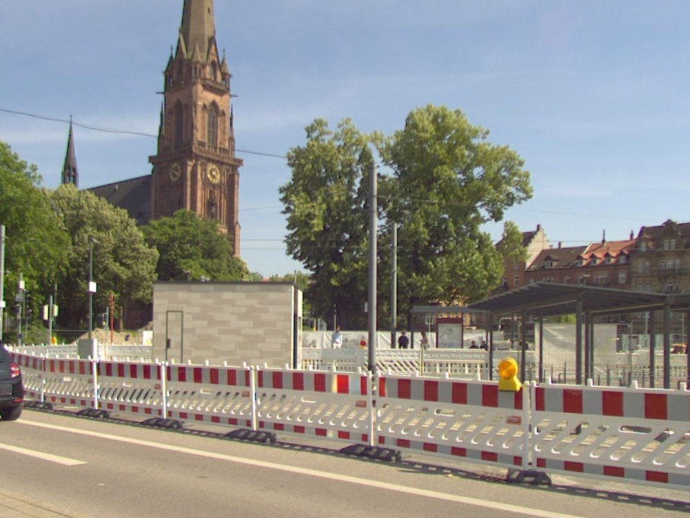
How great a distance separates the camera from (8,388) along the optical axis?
402 inches

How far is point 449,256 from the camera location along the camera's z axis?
198 ft

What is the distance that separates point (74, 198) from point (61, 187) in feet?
5.47

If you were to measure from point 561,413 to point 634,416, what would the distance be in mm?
814

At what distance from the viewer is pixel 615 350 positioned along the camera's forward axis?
22.2 meters

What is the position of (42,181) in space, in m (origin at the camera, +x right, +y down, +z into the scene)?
(-27.92, -7.00, 62.15)

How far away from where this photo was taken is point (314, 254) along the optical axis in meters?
57.9

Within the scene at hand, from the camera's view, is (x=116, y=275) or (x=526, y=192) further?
(x=116, y=275)

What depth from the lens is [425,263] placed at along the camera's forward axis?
55635 millimetres

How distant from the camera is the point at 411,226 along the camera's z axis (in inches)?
2118

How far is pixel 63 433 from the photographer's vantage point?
10140 mm

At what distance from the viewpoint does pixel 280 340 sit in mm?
17409

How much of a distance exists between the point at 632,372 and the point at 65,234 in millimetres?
62139

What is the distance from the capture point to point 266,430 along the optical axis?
1007cm

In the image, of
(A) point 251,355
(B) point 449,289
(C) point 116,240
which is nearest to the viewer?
(A) point 251,355

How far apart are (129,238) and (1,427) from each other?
198 feet

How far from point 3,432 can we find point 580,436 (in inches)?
382

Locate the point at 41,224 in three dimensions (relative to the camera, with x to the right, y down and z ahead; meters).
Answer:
(-26.82, -3.02, 59.32)

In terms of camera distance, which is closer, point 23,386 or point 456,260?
point 23,386

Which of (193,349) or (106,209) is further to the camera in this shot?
(106,209)

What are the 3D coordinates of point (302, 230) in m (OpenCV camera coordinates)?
(-3.59, -2.28, 57.49)

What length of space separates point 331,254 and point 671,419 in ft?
178

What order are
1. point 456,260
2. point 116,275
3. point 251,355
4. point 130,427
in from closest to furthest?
point 130,427 → point 251,355 → point 456,260 → point 116,275
